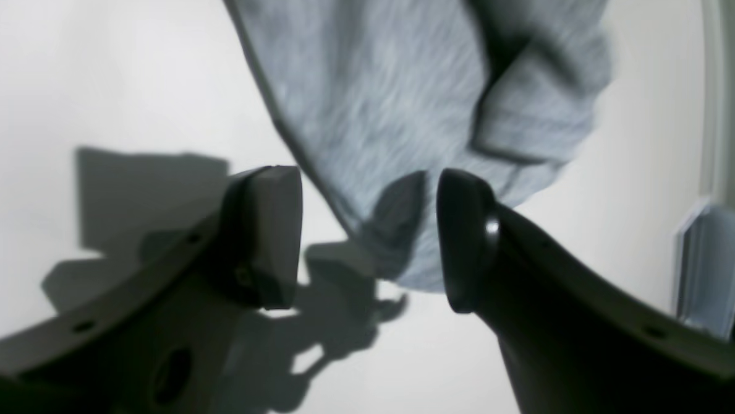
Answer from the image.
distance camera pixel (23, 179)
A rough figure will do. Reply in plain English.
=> The distance between the lens and pixel (23, 179) is 9 centimetres.
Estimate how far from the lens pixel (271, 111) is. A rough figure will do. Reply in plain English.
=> The distance from the camera to pixel (271, 111) is 13 centimetres.
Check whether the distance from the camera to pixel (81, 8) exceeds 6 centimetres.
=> yes
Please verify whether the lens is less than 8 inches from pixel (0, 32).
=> yes
